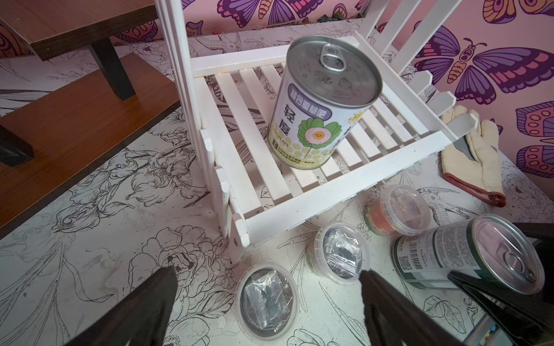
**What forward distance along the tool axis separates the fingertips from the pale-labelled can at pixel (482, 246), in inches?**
3.4 in

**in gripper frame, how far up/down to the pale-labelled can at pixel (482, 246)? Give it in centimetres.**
7.5 cm down

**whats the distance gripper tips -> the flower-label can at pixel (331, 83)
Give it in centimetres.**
12.4 cm

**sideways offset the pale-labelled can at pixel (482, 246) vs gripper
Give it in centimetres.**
22.9 cm right

